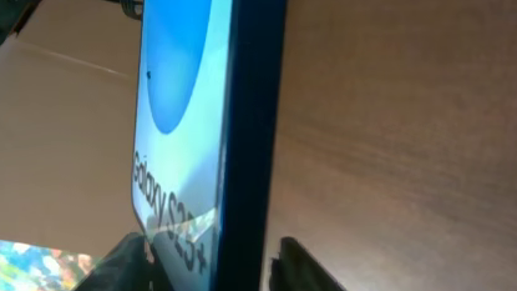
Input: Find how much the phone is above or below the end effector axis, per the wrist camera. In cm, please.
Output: 4.8 cm up.
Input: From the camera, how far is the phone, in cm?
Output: Roughly 6.2 cm.
